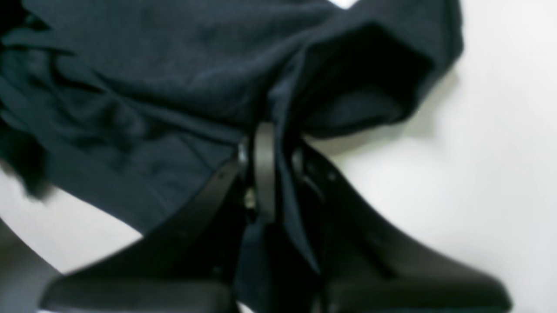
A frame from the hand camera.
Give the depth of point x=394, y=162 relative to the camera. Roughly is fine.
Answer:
Point x=394, y=162 sits about 14 cm away.
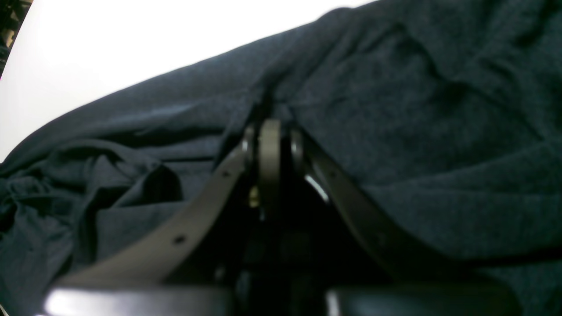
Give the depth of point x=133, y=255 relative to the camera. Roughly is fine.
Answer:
Point x=133, y=255 sits about 5 cm away.
